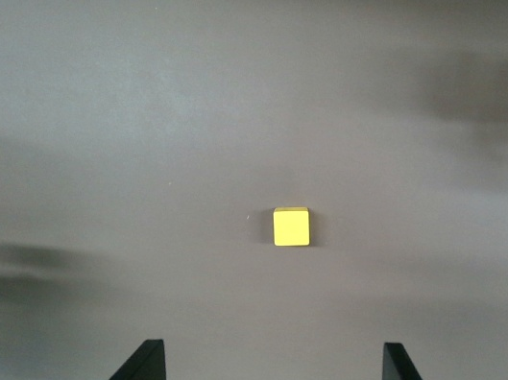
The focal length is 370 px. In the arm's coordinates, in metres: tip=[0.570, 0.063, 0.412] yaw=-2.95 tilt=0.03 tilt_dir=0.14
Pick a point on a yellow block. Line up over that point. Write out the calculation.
Yellow block: pixel (292, 224)
Where the gripper would land: (299, 228)
Error right in the image ≈ -0.011 m
Error up in the image ≈ 0.007 m
Image right, in the arm's axes = (cos(yaw), sin(yaw)) = (cos(-2.95), sin(-2.95)) = (-0.982, -0.190)
Image up, in the arm's axes = (-sin(yaw), cos(yaw)) = (0.190, -0.982)
Move = error right × image right + error up × image up = -0.011 × (-0.982, -0.190) + 0.007 × (0.190, -0.982) = (0.012, -0.005) m
Target = tip + move = (0.570, 0.063) + (0.012, -0.005) = (0.582, 0.058) m
Length of the move = √(0.012² + (-0.005)²) = 0.013 m
Lined up to begin with (within 0.02 m)? 0.013 < 0.02, so yes
